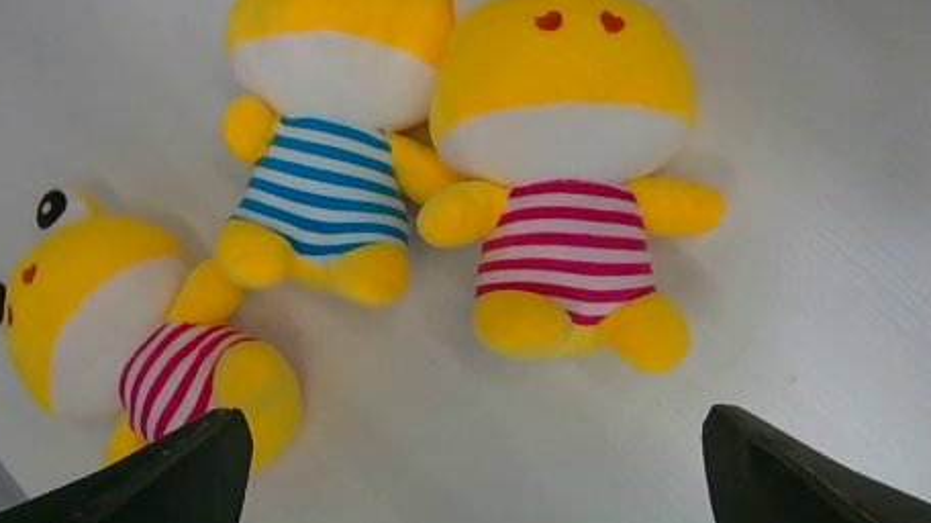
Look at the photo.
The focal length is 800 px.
Moving the pink-striped shirt at (568, 242) horizontally to reach the blue-striped toy: right or left? Return JSON.

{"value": "left"}

To get to the pink-striped shirt at (568, 242) in this view, which way must the blue-striped shirt at (323, 186) slide, left or right? Return JSON.

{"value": "right"}

Is the blue-striped shirt at (323, 186) less than 20cm wide from edge to edge? Return JSON.

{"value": true}

In the robot's view, is the pink-striped shirt at (568, 242) wider than 14cm? Return JSON.

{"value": false}

